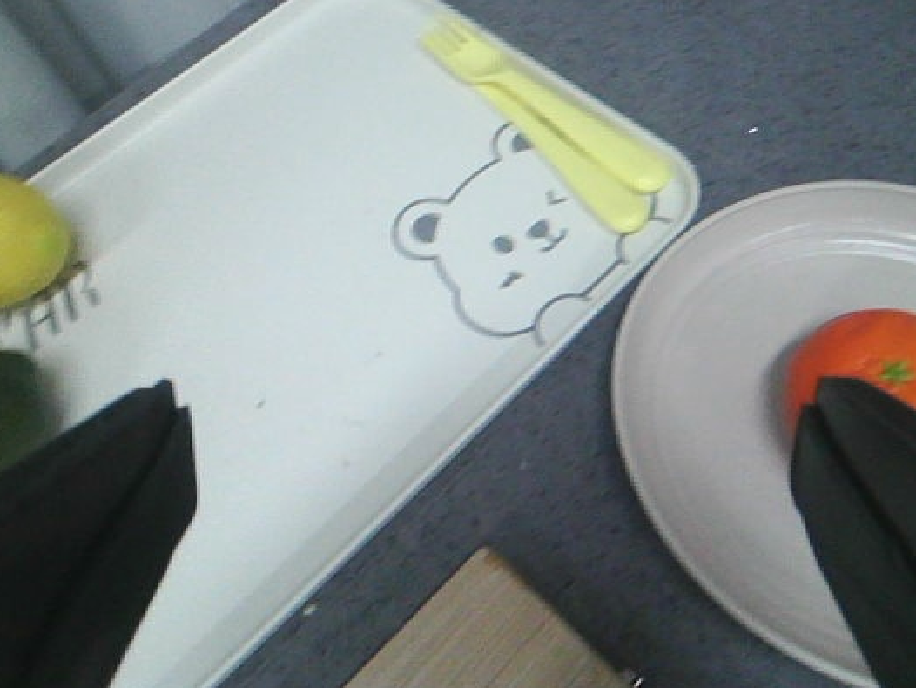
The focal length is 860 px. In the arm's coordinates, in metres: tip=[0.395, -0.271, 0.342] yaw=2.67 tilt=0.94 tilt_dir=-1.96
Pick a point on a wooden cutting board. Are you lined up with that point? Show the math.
Wooden cutting board: pixel (483, 638)
Going straight down, the gripper lands at: (532, 676)
Offset right in the image ≈ -0.017 m
Offset up in the image ≈ 0.011 m
Image right, in the arm's axes = (cos(yaw), sin(yaw)) = (cos(2.67), sin(2.67)) = (-0.891, 0.454)
Image up, in the arm's axes = (-sin(yaw), cos(yaw)) = (-0.454, -0.891)
Move = offset right × image right + offset up × image up = -0.017 × (-0.891, 0.454) + 0.011 × (-0.454, -0.891) = (0.010, -0.018) m
Goal = tip + move = (0.395, -0.271) + (0.010, -0.018) = (0.405, -0.289) m
Length of the move = √(0.010² + (-0.018)²) = 0.021 m
Lined up (within 0.02 m)? 0.021 ≥ 0.02, so no
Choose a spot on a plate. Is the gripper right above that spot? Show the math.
Plate: pixel (793, 258)
Going straight down, the gripper lands at: (532, 676)
Offset right in the image ≈ 0.111 m
Offset up in the image ≈ 0.158 m
Image right, in the arm's axes = (cos(yaw), sin(yaw)) = (cos(2.67), sin(2.67)) = (-0.891, 0.454)
Image up, in the arm's axes = (-sin(yaw), cos(yaw)) = (-0.454, -0.891)
Move = offset right × image right + offset up × image up = 0.111 × (-0.891, 0.454) + 0.158 × (-0.454, -0.891) = (-0.171, -0.090) m
Goal = tip + move = (0.395, -0.271) + (-0.171, -0.090) = (0.224, -0.361) m
Length of the move = √((-0.171)² + (-0.090)²) = 0.193 m
Lined up (within 0.02 m)? 0.193 ≥ 0.02, so no
